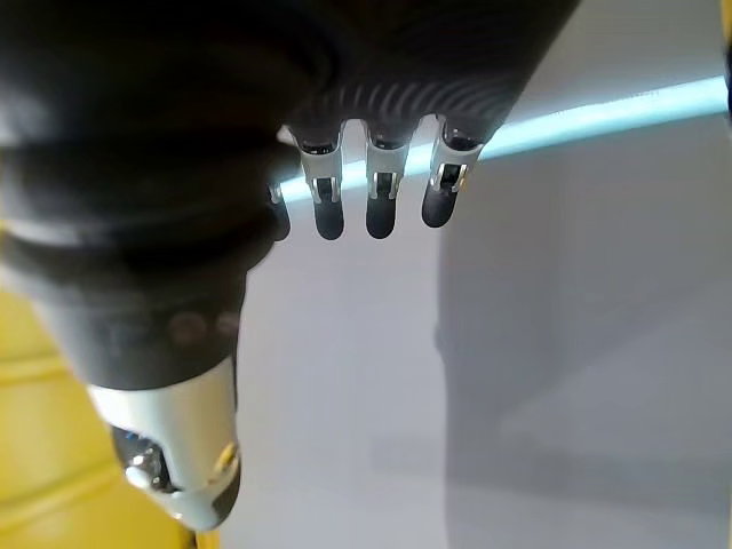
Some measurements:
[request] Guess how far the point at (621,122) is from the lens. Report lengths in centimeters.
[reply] 55.6 cm.
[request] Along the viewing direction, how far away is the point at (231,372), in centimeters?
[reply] 9.5 cm.
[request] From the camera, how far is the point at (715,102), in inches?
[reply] 19.7 in.
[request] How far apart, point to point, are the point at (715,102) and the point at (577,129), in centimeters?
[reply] 18.4 cm.
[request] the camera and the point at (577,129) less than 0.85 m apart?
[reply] Yes.
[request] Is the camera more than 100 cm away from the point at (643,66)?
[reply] No.
